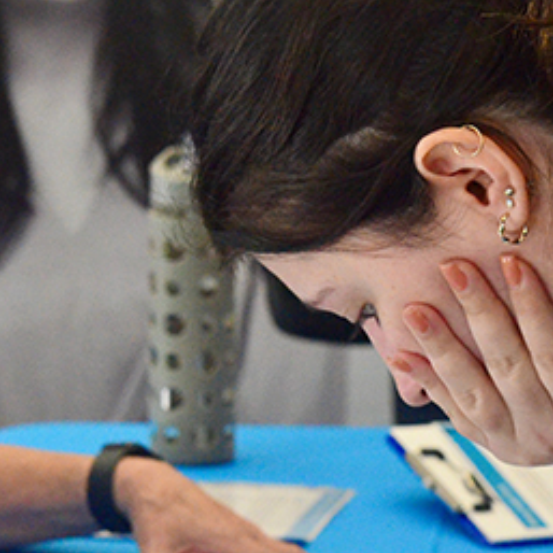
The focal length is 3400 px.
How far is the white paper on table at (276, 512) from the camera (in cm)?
262.2
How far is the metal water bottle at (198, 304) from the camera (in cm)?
271.9
